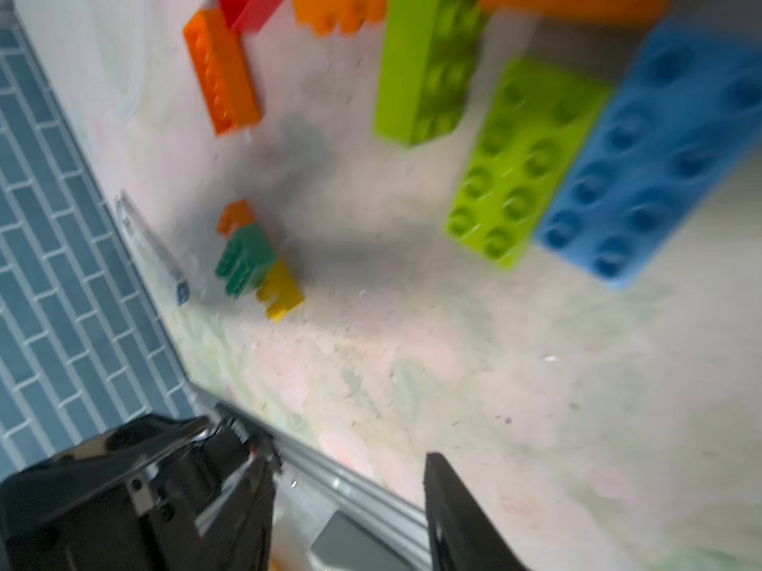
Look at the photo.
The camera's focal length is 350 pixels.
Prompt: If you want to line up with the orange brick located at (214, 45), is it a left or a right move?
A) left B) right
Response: A

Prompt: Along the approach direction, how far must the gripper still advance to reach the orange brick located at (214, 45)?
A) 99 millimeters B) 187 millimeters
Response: B

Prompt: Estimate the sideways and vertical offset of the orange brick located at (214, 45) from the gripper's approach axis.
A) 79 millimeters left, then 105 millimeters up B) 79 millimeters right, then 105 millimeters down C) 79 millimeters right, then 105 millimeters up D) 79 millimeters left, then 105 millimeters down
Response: A

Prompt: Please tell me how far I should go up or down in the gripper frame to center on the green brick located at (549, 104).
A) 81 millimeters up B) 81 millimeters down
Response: A

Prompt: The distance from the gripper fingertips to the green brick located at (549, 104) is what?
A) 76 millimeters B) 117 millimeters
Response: B

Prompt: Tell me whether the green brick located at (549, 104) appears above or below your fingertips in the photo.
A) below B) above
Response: B

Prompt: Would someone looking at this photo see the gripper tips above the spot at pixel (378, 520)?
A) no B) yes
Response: B

